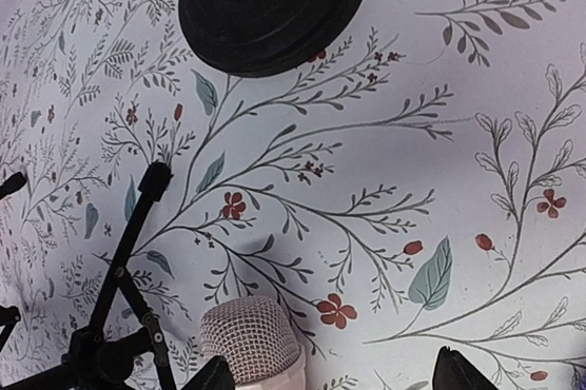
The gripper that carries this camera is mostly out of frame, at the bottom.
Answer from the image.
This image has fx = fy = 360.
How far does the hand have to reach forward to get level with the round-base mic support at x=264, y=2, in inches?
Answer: 4.6 inches
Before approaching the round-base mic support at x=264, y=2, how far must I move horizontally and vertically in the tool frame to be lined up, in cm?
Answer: Left: 3.2 centimeters, then up: 10.3 centimeters
